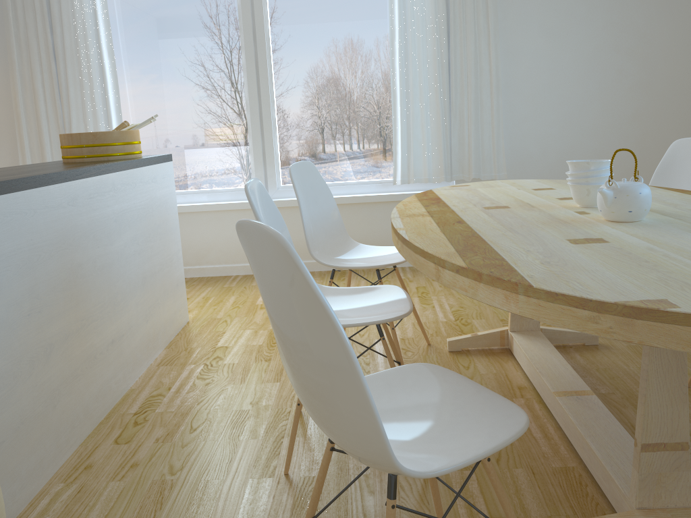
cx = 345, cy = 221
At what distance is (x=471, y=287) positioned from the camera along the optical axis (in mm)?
1310

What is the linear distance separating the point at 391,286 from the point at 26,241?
3.90 feet

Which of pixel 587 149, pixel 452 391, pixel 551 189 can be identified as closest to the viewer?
pixel 452 391

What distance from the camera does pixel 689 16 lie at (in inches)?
159

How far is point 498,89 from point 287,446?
2938mm

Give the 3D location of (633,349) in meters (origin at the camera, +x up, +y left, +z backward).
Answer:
(-0.56, -1.27, -2.64)

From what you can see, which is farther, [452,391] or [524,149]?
[524,149]

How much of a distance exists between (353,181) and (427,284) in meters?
0.99

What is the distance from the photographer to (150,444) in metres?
2.07

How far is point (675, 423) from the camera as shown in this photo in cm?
141

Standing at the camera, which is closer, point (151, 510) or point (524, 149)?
point (151, 510)

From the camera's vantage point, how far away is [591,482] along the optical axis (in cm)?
171

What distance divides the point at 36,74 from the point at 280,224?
301 cm

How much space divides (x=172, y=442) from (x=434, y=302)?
5.98 feet

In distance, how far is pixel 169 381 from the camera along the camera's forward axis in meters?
2.59

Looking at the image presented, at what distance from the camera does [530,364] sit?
7.68ft

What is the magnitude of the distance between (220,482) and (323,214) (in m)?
1.30

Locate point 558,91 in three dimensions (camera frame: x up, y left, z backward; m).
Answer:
(0.90, -1.48, -4.14)

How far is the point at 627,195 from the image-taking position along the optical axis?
1.69m

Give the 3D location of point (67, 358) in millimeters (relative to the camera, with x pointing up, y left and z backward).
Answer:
(-468, 948, -2039)

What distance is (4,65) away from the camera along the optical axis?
4221 mm

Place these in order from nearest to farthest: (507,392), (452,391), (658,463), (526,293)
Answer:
(526,293) → (452,391) → (658,463) → (507,392)

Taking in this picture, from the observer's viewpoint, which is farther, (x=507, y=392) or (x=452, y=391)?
(x=507, y=392)
